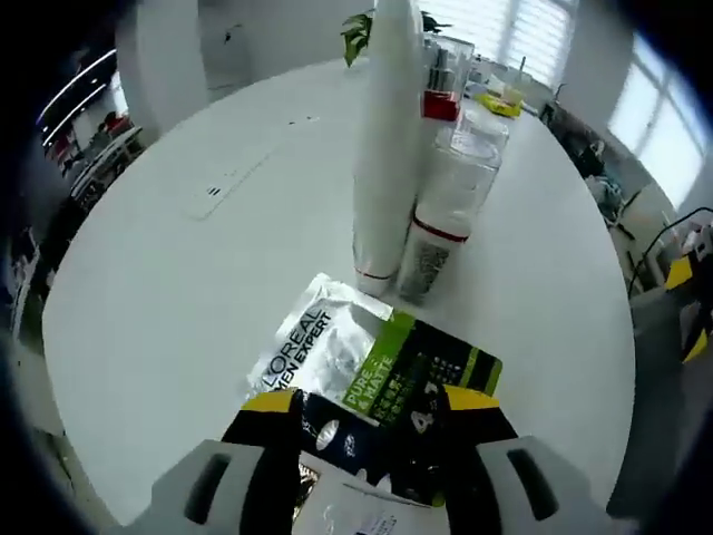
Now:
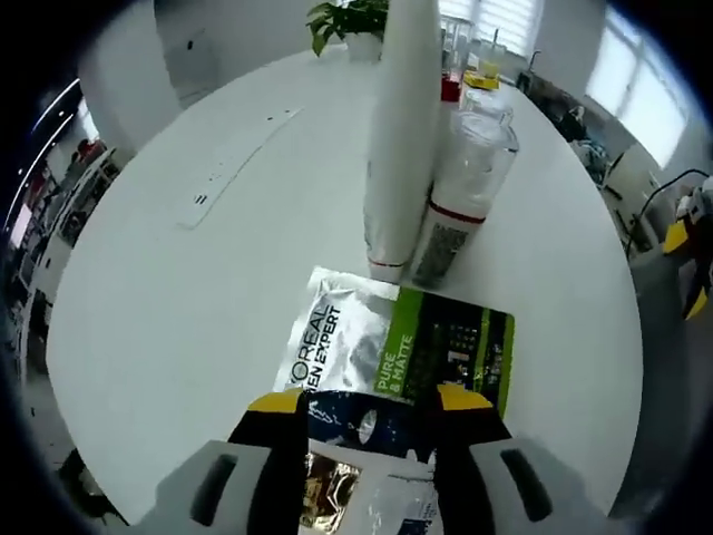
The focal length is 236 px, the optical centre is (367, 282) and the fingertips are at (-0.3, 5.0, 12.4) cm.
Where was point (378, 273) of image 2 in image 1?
[365, 284]
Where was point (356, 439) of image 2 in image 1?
[313, 444]
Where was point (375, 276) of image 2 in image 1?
[362, 287]
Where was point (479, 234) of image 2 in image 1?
[462, 254]
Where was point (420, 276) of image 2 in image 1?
[405, 292]
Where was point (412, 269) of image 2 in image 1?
[398, 284]
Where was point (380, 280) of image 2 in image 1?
[367, 292]
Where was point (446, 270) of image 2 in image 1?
[428, 287]
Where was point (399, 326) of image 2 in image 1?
[383, 346]
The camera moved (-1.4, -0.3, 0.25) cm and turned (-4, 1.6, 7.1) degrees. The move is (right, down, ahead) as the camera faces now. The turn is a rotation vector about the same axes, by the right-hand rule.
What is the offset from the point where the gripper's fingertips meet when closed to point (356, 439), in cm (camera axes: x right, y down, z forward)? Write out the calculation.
Match in image 1: (313, 444)
Lens distortion: too large to triangulate
Depth by eye ≈ 12.0 cm
Right of the camera ≈ -0.7 cm
Down from the camera ≈ 9.5 cm
Offset = (right, down, depth) − fingertips = (-0.7, 9.5, 12.0) − (-0.3, 5.0, 12.4) = (-0.4, 4.5, -0.4) cm
Would the fingertips close on that exact spot? no
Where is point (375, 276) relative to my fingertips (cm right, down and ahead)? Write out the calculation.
Match in image 1: (362, 287)
Lens distortion: small
Corrected for the turn = (362, 287) rotated by (4, -1.6, -7.1) degrees = (355, 272)
Shift in x = 355 − 375 = -20 px
Pixels from centre = 355 − 367 = -12 px
Depth = (focal length × move right − pixels from centre × move ahead) / shift = (236 × (-1.4) − (-12) × 0.25) / (-20) = (-330.4 − (-3)) / (-20) = -327.4 / (-20) = 16.4 cm
Right of the camera = (x − centre x) × depth / focal length = (375 − 367) × 16.4 / 236 = 0.6 cm
Down from the camera = (y − centre y) × depth / focal length = (276 − 282) × 16.4 / 236 = -0.4 cm
Offset = (right, down, depth) − fingertips = (0.6, -0.4, 16.4) − (-0.3, 5.0, 12.4) = (0.9, -5.4, 4.0) cm
Would the fingertips close on that exact spot? no
